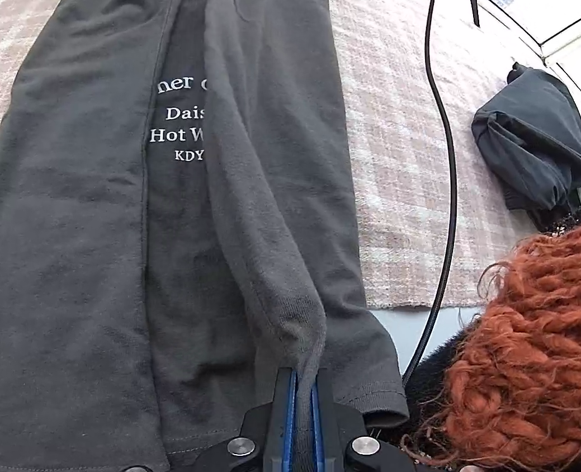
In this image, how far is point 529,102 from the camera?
0.350 metres

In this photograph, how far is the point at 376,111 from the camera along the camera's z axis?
281 millimetres

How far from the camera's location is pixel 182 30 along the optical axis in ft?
0.688

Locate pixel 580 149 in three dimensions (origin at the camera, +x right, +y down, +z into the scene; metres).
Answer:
(0.354, -0.125, 0.306)

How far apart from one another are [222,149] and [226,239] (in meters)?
0.044

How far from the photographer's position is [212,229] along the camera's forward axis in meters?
0.184

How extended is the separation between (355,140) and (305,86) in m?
0.057

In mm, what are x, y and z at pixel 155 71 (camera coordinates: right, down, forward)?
(-90, -113, 201)

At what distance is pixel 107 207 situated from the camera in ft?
0.550

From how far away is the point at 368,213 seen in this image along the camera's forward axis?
23.9cm

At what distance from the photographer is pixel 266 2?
0.795 ft

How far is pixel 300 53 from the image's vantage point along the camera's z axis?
0.239 m

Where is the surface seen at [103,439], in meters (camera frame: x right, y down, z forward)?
(-0.092, 0.093, 0.126)

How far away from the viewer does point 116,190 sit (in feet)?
0.564

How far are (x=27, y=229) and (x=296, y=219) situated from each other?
0.152 meters

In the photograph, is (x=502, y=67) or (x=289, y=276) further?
(x=502, y=67)

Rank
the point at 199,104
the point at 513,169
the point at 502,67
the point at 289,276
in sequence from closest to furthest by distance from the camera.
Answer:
the point at 289,276
the point at 199,104
the point at 513,169
the point at 502,67

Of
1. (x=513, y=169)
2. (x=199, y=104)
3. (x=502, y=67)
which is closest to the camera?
(x=199, y=104)

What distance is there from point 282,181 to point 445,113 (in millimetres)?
238

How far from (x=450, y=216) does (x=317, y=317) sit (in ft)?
0.652

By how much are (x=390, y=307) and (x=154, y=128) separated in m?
0.191

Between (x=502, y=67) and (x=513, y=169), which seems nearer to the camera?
(x=513, y=169)
